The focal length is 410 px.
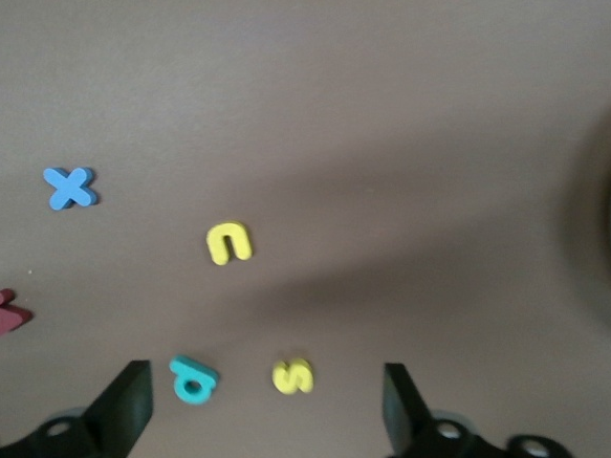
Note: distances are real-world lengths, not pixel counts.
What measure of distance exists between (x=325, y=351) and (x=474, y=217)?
0.127 m

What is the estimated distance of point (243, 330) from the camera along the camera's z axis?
0.261 meters

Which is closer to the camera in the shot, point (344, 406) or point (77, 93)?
point (77, 93)

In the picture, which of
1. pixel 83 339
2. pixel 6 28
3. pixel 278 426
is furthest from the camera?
pixel 278 426

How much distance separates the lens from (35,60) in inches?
8.65

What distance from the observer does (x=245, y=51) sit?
0.224m

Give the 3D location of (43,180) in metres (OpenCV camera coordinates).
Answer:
(-0.154, -0.028, 0.234)

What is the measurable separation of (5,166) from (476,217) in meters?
0.282

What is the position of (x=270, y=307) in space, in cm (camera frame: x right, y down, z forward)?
(-2.2, 5.0, 25.8)

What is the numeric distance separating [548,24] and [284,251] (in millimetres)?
199

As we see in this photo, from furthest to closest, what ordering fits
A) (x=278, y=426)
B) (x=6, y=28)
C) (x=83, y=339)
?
1. (x=278, y=426)
2. (x=83, y=339)
3. (x=6, y=28)

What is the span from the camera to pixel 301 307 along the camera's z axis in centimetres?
25.9

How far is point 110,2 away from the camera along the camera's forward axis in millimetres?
216

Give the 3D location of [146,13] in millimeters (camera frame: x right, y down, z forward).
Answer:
(-87, -118, 218)

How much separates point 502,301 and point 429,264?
5.6 cm

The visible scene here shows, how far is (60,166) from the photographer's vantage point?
23.2cm

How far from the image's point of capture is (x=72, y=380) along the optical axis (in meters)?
0.263

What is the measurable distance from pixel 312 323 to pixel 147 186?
0.436 feet

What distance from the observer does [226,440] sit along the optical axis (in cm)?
27.8

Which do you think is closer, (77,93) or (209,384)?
(77,93)

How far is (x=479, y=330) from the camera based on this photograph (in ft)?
0.879

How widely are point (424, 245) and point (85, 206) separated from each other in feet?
0.681
